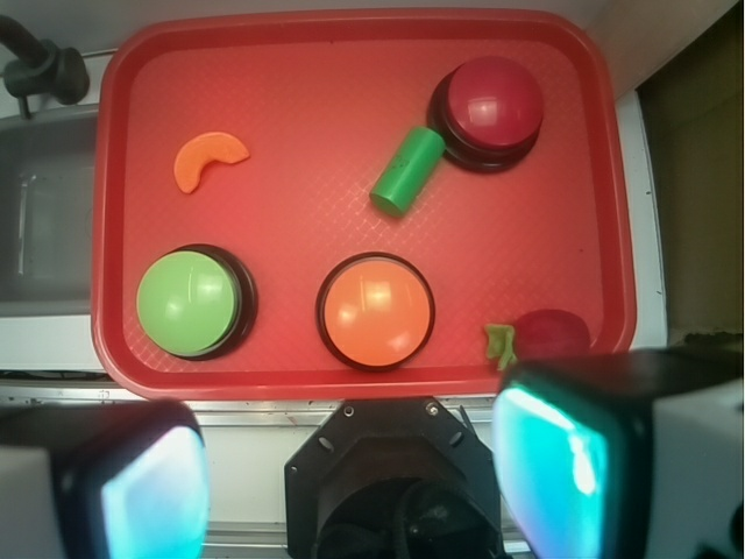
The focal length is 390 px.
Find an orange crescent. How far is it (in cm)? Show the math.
Pixel: (210, 158)
Endpoints: (174, 176), (237, 138)
Size in pixels = √((237 - 174)² + (176 - 138)²) = 74 px
True size ≈ 5.7 cm
Depth = focal length · true size / size in pixels = 390 · 5.7 / 74 = 30.0 cm
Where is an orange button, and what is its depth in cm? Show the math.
Pixel: (377, 310)
Endpoints: (318, 311), (434, 311)
Size in pixels = 434 - 318 = 116 px
True size ≈ 8.0 cm
Depth = focal length · true size / size in pixels = 390 · 8.0 / 116 = 26.9 cm
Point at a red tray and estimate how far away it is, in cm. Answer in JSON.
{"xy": [607, 174], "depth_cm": 29.5}
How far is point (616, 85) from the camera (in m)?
0.305
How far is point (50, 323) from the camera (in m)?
0.296
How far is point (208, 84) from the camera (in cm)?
30.9
